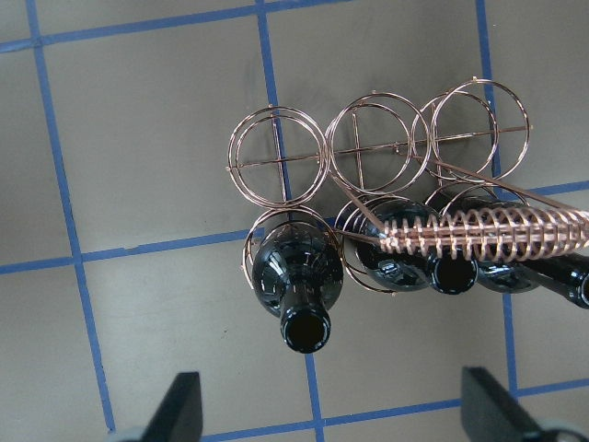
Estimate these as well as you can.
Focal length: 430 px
The coiled handle located at <487, 234> is positioned to the gripper's right.
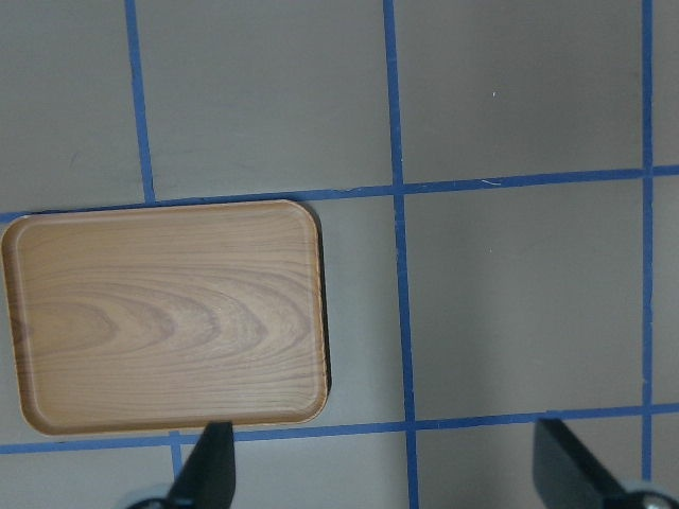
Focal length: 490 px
The wooden tray located at <170, 314> is positioned to the gripper's left.
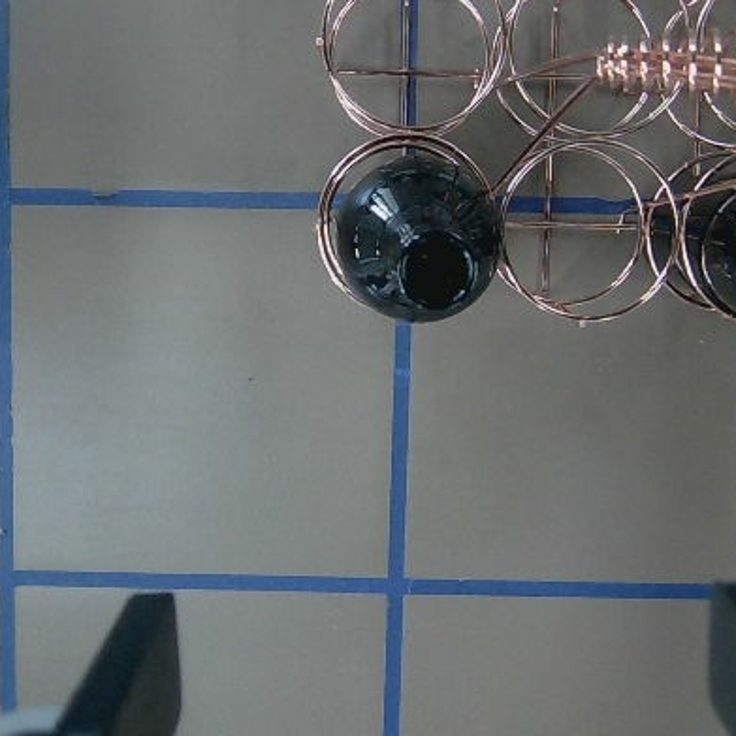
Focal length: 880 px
The basket located at <595, 23> is positioned to the gripper's right.
